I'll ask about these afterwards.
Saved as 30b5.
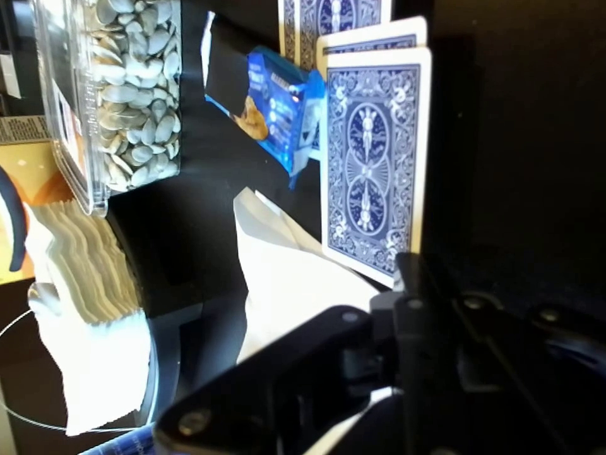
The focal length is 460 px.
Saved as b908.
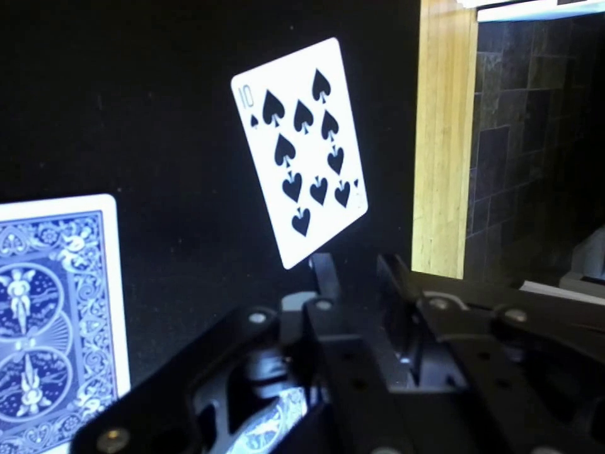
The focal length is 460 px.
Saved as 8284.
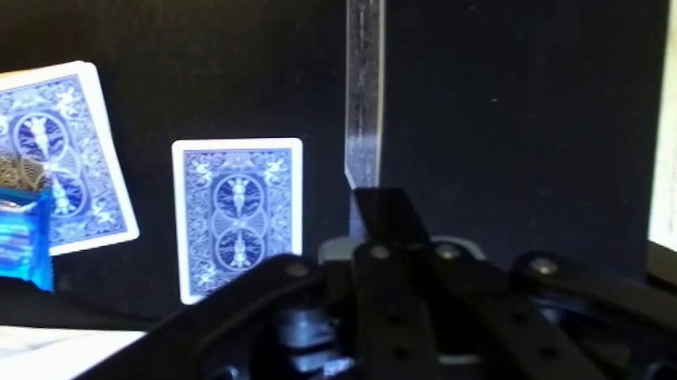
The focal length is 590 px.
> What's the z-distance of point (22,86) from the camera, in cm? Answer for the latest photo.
About 26.4 cm.
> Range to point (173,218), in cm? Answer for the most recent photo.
About 30.3 cm.
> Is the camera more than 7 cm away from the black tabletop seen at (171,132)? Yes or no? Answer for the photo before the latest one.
Yes.
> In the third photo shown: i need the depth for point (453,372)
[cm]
About 9.7 cm.
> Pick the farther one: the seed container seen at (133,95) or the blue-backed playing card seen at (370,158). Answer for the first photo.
The seed container.
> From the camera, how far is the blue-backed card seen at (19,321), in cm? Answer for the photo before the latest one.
About 14.4 cm.
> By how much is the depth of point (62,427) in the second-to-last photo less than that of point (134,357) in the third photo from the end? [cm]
30.6 cm.
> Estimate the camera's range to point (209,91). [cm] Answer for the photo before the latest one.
About 17.6 cm.
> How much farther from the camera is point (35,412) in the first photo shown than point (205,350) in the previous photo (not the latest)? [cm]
183.2 cm.
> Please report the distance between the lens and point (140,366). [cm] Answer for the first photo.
About 48.2 cm.
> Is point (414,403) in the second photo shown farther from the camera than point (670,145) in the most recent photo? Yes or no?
No.
